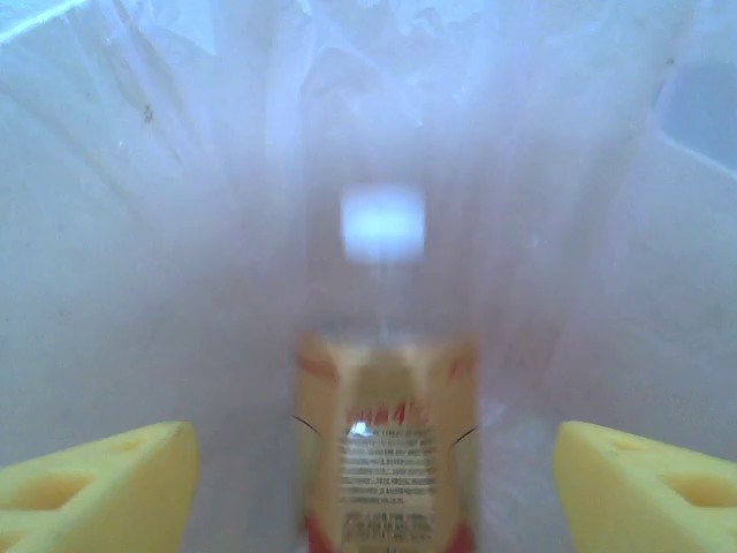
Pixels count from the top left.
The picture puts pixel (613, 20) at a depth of 5 inches.
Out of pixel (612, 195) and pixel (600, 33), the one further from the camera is pixel (612, 195).
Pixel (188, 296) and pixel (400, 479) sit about 4 inches from each other.
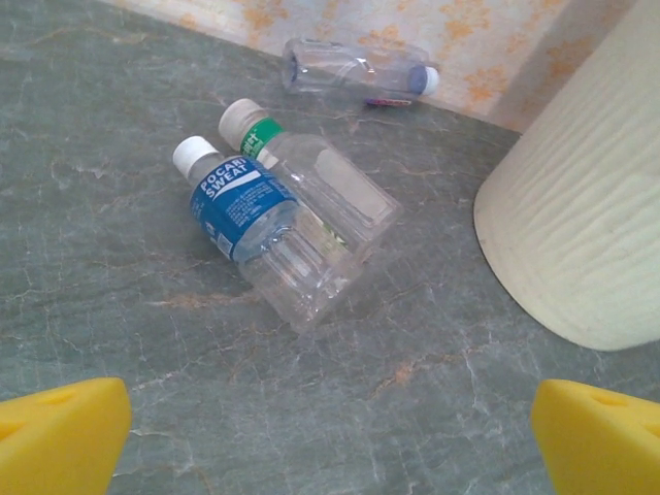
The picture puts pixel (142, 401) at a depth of 9 inches.
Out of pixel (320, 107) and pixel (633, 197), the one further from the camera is pixel (320, 107).
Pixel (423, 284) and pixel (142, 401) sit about 9 inches from each other.
